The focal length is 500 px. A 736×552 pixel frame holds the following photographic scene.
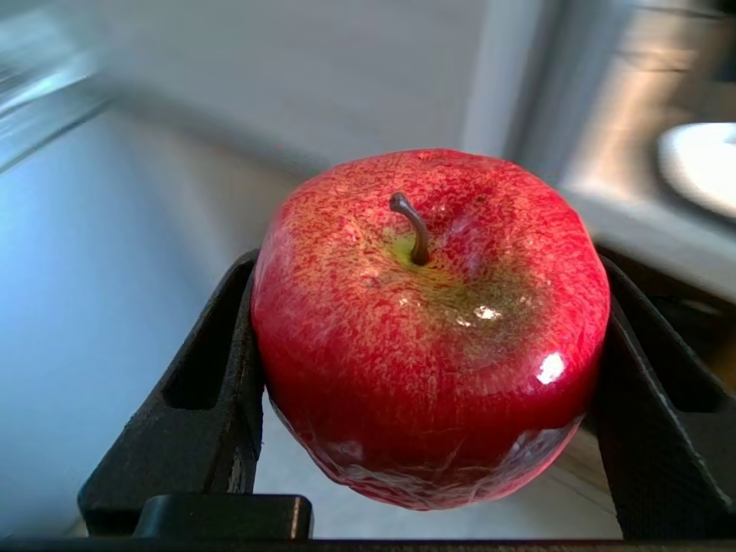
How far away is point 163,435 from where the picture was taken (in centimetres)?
7.1

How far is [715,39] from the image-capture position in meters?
0.475

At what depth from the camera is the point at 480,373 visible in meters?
0.076

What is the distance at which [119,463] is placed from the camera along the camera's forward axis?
0.067 meters

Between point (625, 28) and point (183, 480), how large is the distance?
10.95 inches

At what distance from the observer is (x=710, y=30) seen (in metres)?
0.480

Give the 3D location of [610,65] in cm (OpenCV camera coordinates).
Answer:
(13.0, -11.3, 26.1)

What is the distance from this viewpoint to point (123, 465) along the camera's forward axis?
0.220ft

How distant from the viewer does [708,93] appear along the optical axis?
1.421ft

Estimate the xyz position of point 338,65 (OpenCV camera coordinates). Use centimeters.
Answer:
(-2.2, -15.8, 37.3)

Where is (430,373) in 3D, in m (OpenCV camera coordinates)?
(0.010, 0.015, 0.076)

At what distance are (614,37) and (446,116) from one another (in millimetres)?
122

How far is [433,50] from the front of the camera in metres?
0.316

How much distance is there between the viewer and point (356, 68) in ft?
1.193
